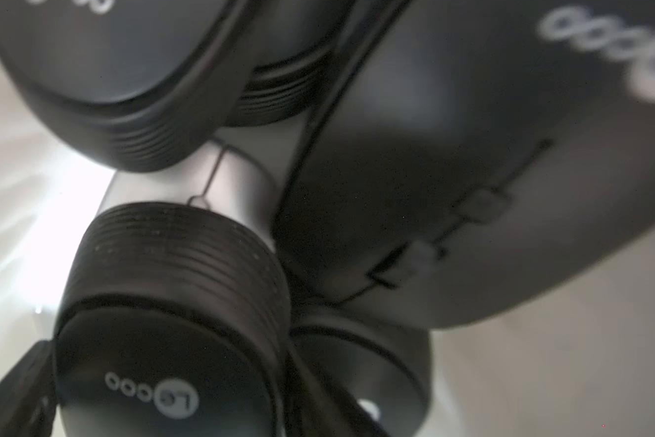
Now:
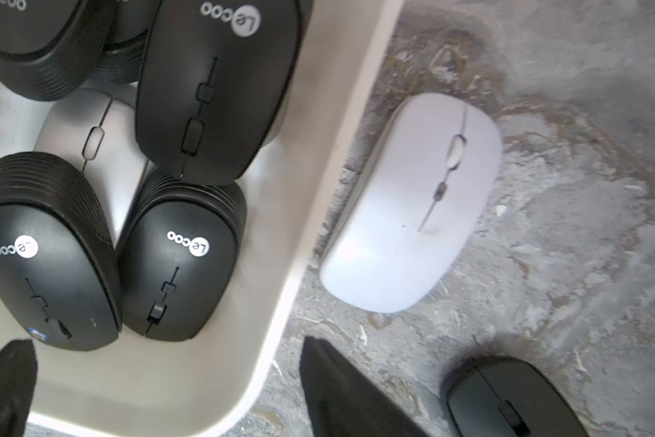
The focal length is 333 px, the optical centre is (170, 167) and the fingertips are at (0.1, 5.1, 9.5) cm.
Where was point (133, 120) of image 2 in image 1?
[272, 200]
